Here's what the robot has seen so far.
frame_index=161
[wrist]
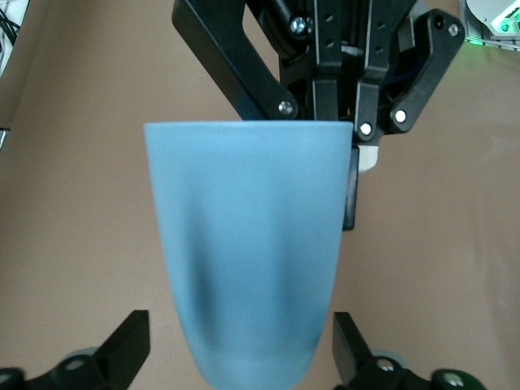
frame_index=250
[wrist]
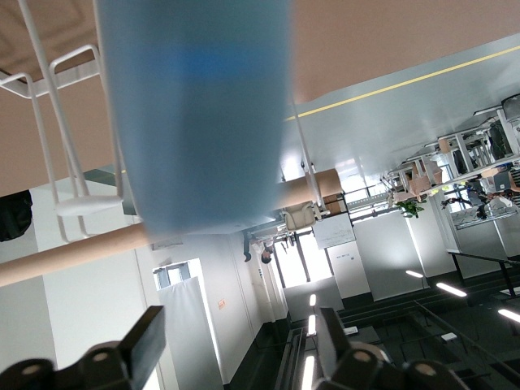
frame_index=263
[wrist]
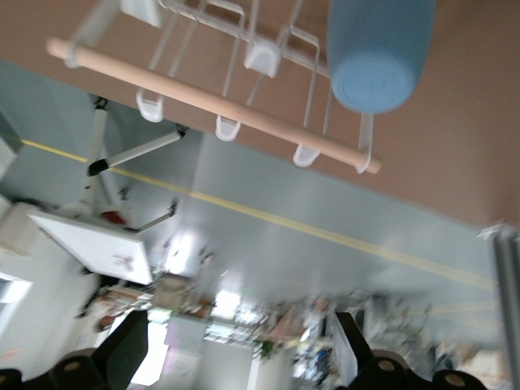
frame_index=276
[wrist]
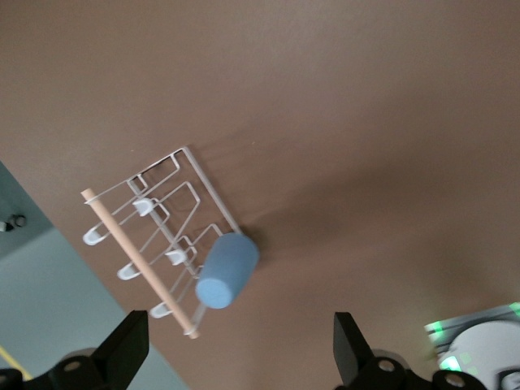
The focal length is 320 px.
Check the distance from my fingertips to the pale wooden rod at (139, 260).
0.298m
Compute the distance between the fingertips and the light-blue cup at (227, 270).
0.293m
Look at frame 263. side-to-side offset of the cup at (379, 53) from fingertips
right 0.081m
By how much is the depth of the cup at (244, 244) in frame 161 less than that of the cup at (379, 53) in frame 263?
0.087m
